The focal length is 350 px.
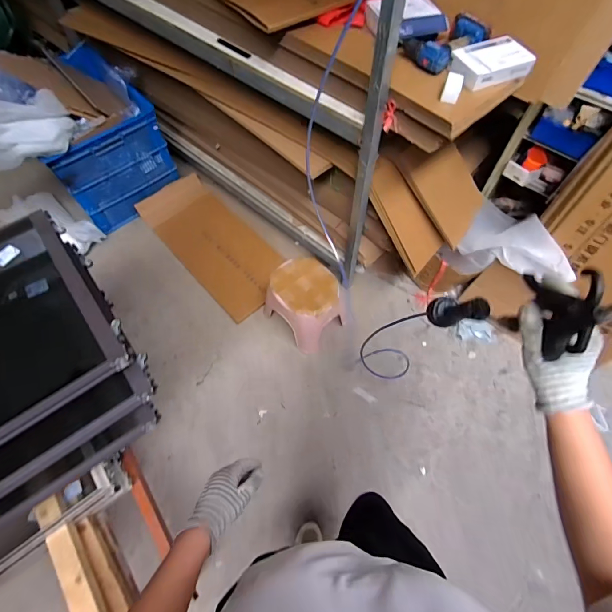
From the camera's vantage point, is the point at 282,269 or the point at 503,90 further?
the point at 282,269

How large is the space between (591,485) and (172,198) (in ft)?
7.200

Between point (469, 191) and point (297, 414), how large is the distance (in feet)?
3.892

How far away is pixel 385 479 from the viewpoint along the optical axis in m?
1.362

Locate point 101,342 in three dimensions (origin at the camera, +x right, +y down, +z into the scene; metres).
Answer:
(-0.416, 0.075, 0.721)

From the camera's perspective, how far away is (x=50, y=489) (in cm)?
79.2

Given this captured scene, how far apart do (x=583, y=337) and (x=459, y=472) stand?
4.512 feet

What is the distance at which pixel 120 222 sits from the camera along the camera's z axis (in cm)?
200.7

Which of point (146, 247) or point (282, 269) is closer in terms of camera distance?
point (282, 269)

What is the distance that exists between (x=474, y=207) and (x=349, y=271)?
0.592 m

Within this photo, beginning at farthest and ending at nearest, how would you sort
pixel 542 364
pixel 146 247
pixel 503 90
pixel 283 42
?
pixel 146 247 > pixel 283 42 > pixel 503 90 > pixel 542 364

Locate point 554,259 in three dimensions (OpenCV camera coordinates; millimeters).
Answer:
(893, -168, 1270)

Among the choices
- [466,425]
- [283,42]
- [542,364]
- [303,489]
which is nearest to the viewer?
[542,364]

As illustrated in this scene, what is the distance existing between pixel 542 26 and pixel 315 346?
4.247ft

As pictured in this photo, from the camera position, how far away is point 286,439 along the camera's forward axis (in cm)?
145.1

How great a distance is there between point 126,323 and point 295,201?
3.213 feet

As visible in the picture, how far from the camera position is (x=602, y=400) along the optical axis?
4.759 feet

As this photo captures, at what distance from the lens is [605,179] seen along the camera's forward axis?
1.145m

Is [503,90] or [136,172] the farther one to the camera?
[136,172]

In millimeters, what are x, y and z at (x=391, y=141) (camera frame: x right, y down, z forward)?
(297, -573, 1234)

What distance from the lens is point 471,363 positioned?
157.9cm

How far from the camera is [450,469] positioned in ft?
4.912

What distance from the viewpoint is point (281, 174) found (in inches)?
64.90
